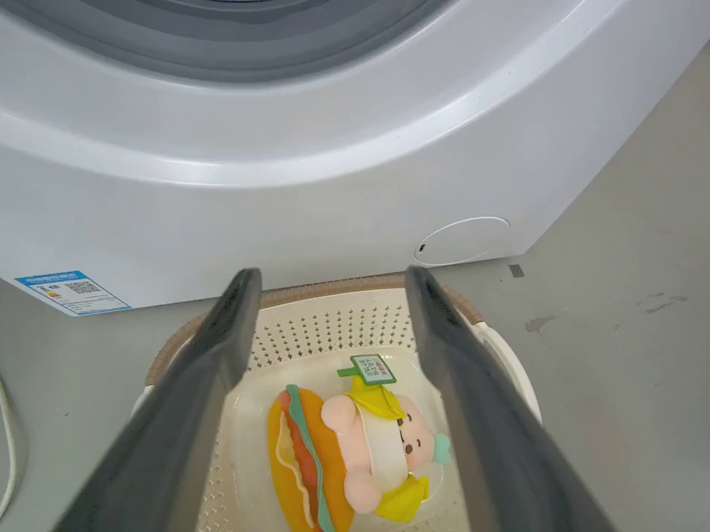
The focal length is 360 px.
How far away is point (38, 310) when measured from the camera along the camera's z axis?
18.89 inches

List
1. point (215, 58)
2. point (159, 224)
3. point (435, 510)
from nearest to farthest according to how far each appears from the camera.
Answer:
point (215, 58), point (159, 224), point (435, 510)

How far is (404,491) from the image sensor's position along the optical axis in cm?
33.9

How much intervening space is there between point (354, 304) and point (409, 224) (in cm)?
10.3

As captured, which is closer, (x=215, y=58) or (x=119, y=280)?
(x=215, y=58)

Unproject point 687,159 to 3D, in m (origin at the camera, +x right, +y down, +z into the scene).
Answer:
(0.600, -0.193, 0.641)

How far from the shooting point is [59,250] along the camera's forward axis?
32.3 centimetres

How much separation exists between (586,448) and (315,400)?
328 millimetres

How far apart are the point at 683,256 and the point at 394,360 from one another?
484 mm

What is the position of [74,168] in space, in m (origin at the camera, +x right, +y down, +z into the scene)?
(-0.201, -0.070, 0.244)

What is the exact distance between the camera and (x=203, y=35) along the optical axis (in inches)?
8.27

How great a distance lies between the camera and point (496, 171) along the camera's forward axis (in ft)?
1.072

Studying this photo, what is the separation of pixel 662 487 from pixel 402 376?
319 mm

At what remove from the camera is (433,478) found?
1.242 feet

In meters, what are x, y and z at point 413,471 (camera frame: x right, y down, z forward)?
(0.057, 0.208, 0.368)

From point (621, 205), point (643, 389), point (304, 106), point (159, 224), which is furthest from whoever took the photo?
point (621, 205)

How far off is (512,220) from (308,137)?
260 mm

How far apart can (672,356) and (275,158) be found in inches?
22.12

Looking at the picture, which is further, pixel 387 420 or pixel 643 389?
pixel 643 389

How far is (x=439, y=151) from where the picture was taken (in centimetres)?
29.1

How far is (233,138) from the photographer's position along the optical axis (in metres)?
0.269

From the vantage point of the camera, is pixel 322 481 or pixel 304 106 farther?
pixel 322 481

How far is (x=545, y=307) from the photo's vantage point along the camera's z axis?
50.8cm
